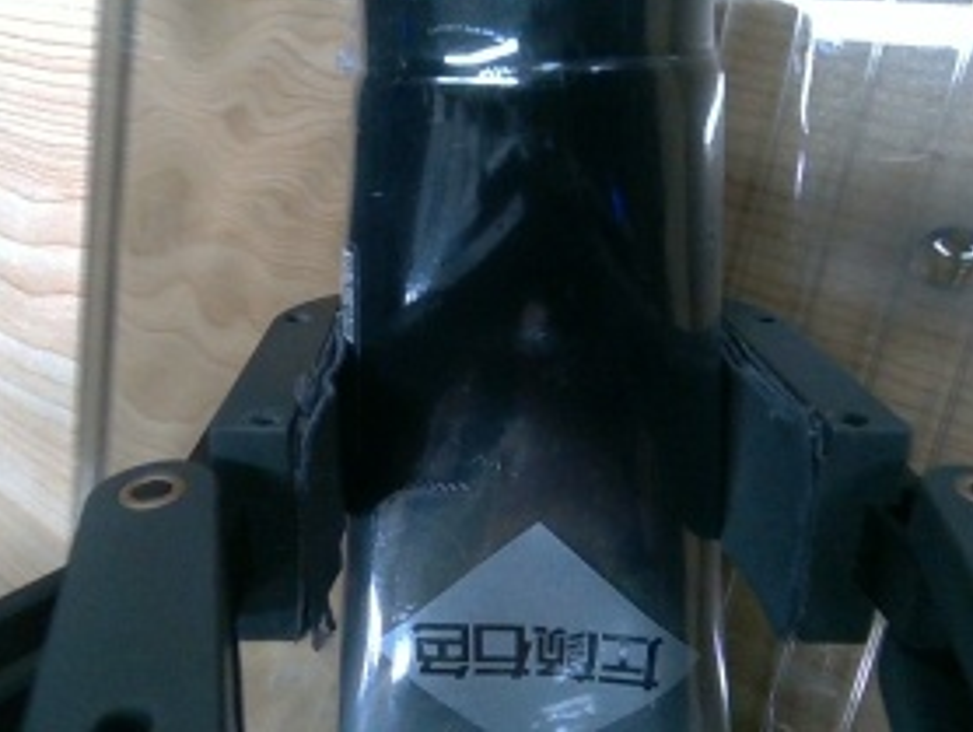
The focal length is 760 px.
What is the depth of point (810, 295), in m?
0.114
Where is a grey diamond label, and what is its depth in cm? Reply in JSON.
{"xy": [533, 649], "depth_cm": 8.0}
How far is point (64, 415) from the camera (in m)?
0.216
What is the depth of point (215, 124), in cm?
17.1
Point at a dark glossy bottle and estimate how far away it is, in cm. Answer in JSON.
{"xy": [533, 411], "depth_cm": 7.9}
